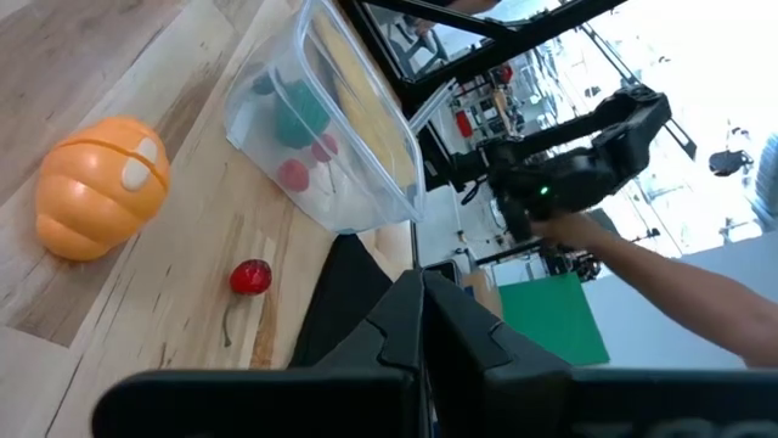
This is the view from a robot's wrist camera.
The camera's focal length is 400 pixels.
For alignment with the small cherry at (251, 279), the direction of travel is left.
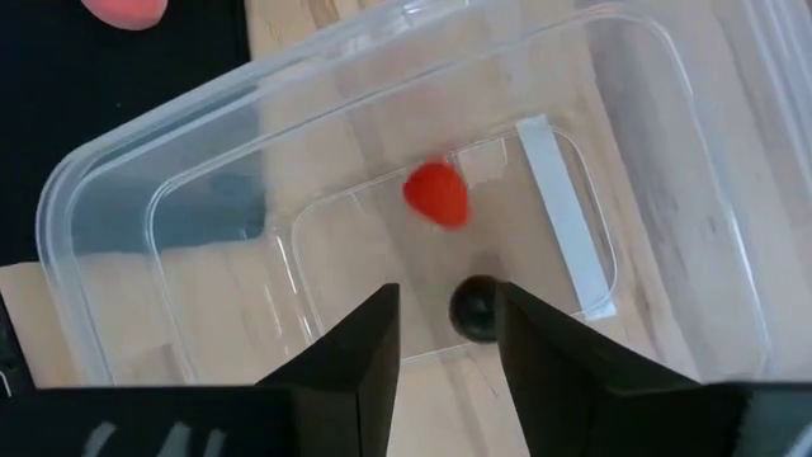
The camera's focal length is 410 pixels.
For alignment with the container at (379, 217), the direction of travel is left.
